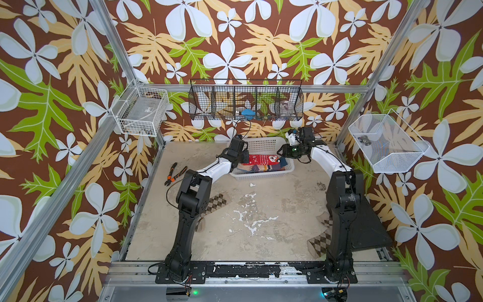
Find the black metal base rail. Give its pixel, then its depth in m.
(199, 273), 0.751 m
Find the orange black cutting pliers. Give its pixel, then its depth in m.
(184, 168), 1.074 m
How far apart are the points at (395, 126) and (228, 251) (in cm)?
90.9
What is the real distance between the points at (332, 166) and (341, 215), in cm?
16.3
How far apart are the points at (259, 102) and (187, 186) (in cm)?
63.3
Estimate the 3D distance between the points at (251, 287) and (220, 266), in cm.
14.8
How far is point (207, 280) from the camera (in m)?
0.747
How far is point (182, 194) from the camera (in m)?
0.603
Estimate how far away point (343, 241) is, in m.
0.630
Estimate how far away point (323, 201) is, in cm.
95.7
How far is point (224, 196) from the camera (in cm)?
98.1
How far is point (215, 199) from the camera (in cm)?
96.4
